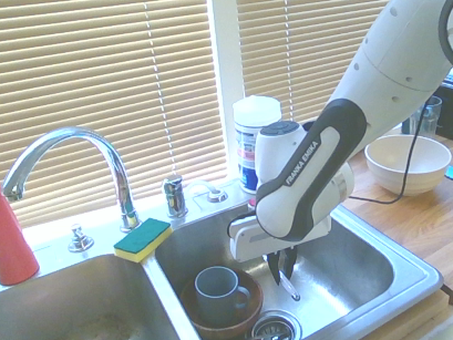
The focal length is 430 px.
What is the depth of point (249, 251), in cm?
79.6
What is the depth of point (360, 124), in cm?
52.6
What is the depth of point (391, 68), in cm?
49.6
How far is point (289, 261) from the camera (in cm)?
85.7
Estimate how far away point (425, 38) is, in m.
0.466
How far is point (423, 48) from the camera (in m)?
0.472
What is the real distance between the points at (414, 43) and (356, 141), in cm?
13.5
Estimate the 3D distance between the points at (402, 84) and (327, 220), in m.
0.403
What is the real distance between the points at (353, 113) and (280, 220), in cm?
19.5
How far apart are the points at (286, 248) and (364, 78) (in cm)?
43.7
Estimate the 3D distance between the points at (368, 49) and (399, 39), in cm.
4.5
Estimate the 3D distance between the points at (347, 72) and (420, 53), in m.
0.103
